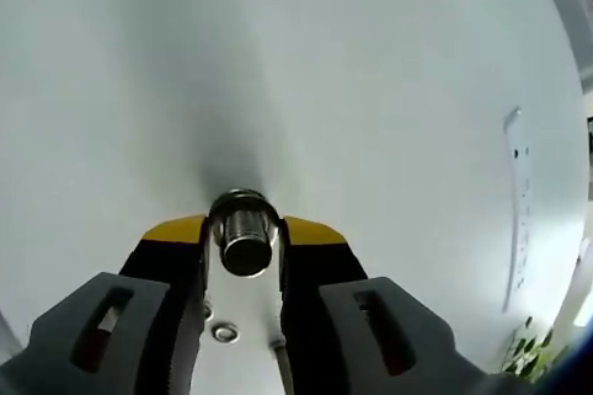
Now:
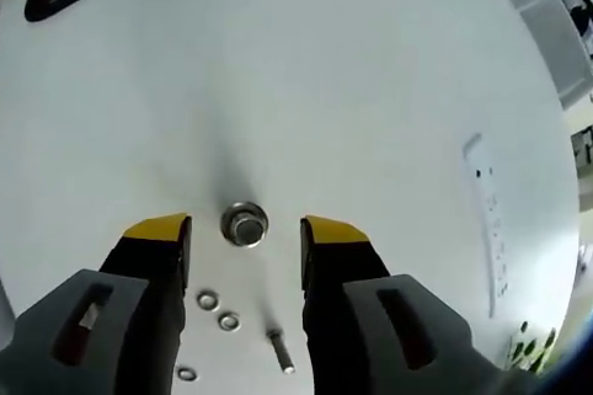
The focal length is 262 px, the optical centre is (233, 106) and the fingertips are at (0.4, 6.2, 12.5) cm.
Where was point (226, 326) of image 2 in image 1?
[222, 338]
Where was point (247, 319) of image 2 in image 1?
[247, 329]
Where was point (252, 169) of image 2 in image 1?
[255, 145]
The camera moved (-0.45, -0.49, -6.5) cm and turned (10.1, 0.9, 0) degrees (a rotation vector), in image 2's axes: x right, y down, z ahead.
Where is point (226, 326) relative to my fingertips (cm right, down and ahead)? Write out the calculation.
Same point in image 1: (222, 338)
Lens distortion: too large to triangulate
Depth by eye ≈ 16.5 cm
Right of the camera ≈ -0.6 cm
Down from the camera ≈ 18.9 cm
Offset = (right, down, depth) − fingertips = (-0.6, 18.9, 16.5) − (0.4, 6.2, 12.5) = (-1.0, 12.7, 4.0) cm
If I closed now, would that point be between the fingertips? no
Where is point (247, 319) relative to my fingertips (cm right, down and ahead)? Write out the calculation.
Same point in image 1: (247, 329)
Lens distortion: too large to triangulate
Depth by eye ≈ 16.9 cm
Right of the camera ≈ 1.3 cm
Down from the camera ≈ 18.3 cm
Offset = (right, down, depth) − fingertips = (1.3, 18.3, 16.9) − (0.4, 6.2, 12.5) = (0.9, 12.1, 4.4) cm
If I closed now, would that point be between the fingertips? no
